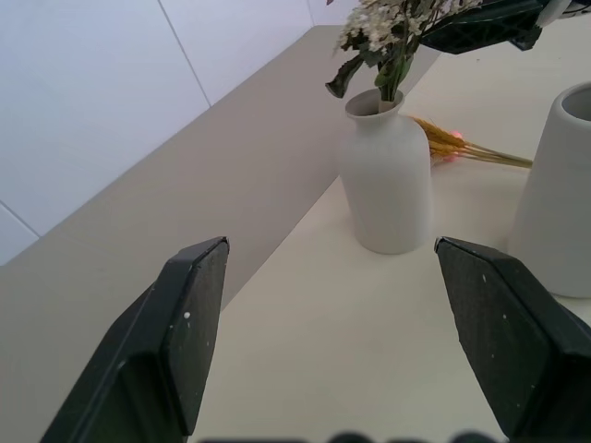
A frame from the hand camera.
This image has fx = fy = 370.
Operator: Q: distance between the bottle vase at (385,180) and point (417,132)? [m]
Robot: 0.046 metres
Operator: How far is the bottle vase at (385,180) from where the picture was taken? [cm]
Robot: 29.0 centimetres
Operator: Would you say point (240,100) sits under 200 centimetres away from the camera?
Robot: yes
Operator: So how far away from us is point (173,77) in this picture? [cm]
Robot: 68.6 centimetres
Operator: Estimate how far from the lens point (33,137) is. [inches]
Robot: 21.6 inches
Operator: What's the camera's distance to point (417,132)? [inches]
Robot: 11.3 inches
